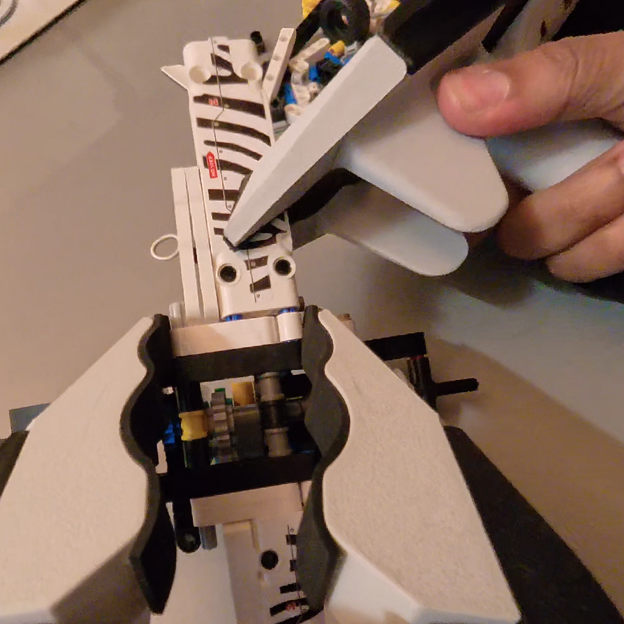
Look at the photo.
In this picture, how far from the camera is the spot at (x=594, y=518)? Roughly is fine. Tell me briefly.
The camera is 17 centimetres from the spot at (x=594, y=518).

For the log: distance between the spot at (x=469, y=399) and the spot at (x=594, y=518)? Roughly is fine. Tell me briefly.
That's roughly 5 centimetres.

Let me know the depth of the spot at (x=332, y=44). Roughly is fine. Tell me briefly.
It's roughly 34 centimetres from the lens.

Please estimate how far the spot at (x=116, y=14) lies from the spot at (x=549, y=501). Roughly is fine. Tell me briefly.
That's roughly 45 centimetres.

